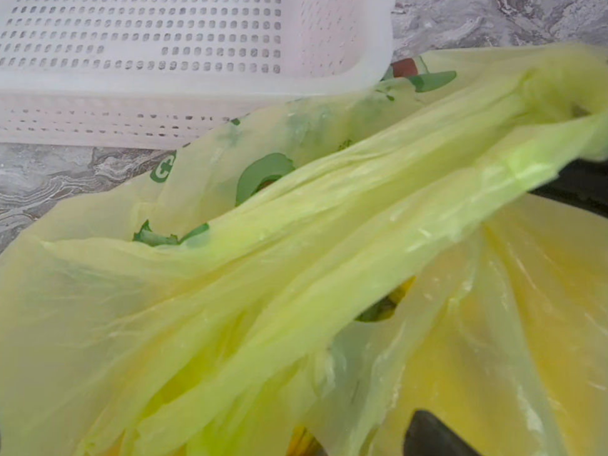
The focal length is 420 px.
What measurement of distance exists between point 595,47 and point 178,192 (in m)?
0.38

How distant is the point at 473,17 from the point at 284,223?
34.1cm

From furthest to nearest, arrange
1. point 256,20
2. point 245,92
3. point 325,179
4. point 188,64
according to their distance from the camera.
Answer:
1. point 256,20
2. point 188,64
3. point 245,92
4. point 325,179

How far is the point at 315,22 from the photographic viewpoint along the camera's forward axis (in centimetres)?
31.1

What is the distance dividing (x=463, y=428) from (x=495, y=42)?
0.31 metres

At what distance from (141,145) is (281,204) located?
189mm

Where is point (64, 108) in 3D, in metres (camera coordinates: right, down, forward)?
(-0.142, -0.066, 0.222)

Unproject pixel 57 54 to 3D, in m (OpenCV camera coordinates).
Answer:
(-0.211, -0.140, 0.316)

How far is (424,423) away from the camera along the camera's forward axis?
0.10 metres

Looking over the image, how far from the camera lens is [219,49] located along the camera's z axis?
34.2 cm

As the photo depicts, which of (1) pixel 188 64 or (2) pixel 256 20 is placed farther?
(2) pixel 256 20

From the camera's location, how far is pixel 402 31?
38.1 centimetres

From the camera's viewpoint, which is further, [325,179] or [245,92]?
[245,92]

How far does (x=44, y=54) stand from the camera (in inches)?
12.36

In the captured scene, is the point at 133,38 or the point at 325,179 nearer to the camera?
the point at 325,179

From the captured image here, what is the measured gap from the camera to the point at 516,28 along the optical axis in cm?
39.7

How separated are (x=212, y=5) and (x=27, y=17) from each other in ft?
0.57

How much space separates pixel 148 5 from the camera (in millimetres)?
354

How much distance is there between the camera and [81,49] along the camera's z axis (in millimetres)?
322

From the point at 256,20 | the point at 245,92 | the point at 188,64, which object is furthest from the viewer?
the point at 256,20

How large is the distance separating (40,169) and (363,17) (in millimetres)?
241

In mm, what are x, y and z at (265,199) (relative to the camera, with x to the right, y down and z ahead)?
(-14, -9, 141)

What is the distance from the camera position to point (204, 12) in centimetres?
35.7
